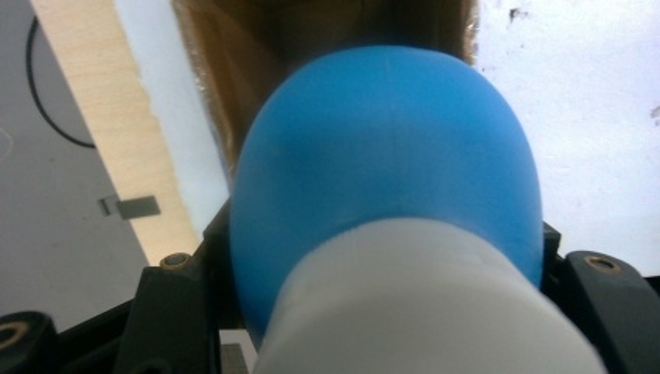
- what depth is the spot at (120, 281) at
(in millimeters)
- 1272 millimeters
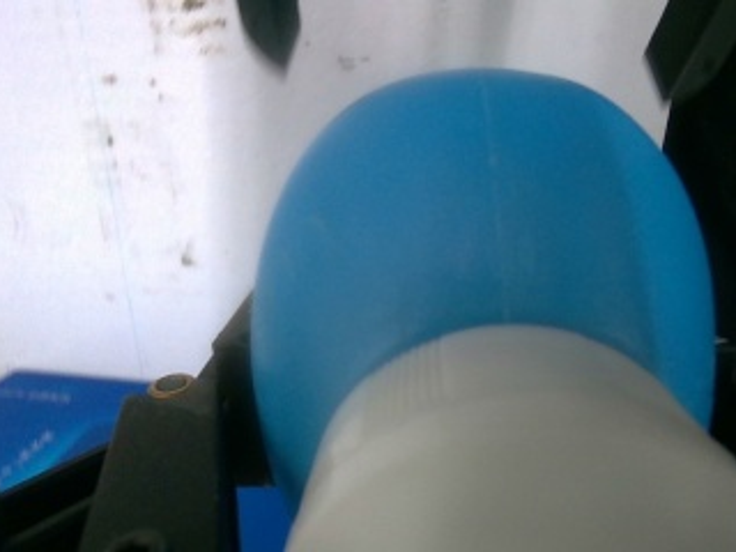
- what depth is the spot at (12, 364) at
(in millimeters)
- 345 millimeters
